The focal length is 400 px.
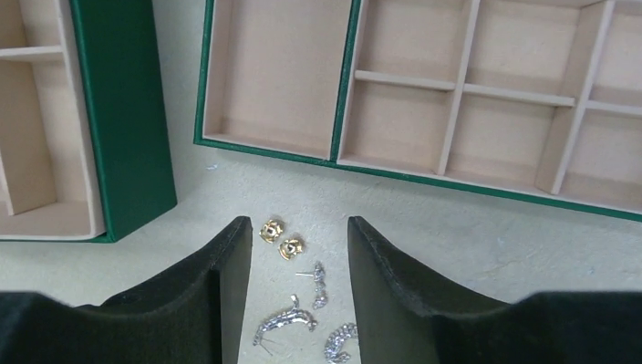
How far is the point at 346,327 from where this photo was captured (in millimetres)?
225

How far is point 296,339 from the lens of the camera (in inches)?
9.09

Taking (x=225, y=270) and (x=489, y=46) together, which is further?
(x=489, y=46)

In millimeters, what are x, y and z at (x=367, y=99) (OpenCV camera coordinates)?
(22, -39, 191)

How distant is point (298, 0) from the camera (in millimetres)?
186

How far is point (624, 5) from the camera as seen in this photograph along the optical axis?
0.530 ft

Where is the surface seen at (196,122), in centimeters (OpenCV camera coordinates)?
(-5.9, -2.8, 18.5)

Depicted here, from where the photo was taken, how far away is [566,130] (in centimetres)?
17.2

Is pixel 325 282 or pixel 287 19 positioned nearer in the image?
pixel 287 19

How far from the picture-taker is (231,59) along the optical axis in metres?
0.195

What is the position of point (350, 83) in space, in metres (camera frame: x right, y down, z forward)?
(0.013, -0.043, 0.173)

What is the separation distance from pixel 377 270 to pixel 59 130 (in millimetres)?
206

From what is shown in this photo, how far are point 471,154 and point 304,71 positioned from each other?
0.089 meters

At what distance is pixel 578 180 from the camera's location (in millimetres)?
188

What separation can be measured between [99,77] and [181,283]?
11.6 centimetres

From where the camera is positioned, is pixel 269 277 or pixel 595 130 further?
pixel 269 277

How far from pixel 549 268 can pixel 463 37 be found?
0.405 ft

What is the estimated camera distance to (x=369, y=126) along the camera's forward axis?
0.194 m

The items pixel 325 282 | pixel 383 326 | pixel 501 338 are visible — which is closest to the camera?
pixel 501 338

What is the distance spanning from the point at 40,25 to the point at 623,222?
311 millimetres

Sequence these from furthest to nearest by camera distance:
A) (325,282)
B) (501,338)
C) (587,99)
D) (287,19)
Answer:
(325,282), (287,19), (587,99), (501,338)

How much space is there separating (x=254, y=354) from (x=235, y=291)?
0.150 metres

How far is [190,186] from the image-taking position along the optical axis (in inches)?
8.57
